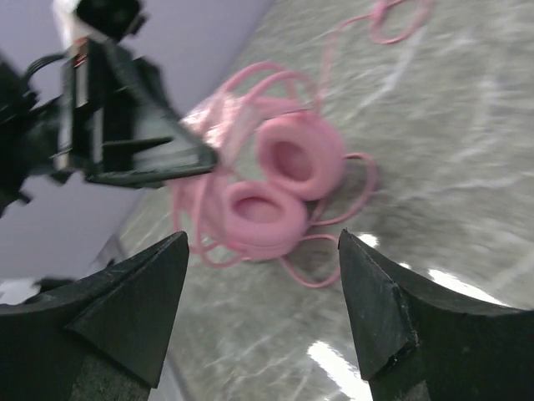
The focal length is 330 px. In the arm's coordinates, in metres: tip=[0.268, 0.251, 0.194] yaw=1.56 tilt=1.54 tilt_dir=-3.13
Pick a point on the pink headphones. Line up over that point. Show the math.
Pink headphones: at (256, 217)
Where the gripper would land: (415, 330)
Gap right in the image ≈ -0.096 m
Gap up in the image ≈ 0.104 m
Image right, in the arm's axes = (cos(yaw), sin(yaw)) = (cos(1.56), sin(1.56)) = (0.011, 1.000)
Image up, in the arm's axes = (-sin(yaw), cos(yaw)) = (-1.000, 0.011)
Move = gap right × image right + gap up × image up = -0.096 × (0.011, 1.000) + 0.104 × (-1.000, 0.011) = (-0.105, -0.095) m
New position = tip + move = (0.268, 0.251) + (-0.105, -0.095) = (0.163, 0.156) m
Distance to move = √((-0.105)² + (-0.095)²) = 0.142 m
Already lined up (within 0.02 m)? 0.142 ≥ 0.02, so no
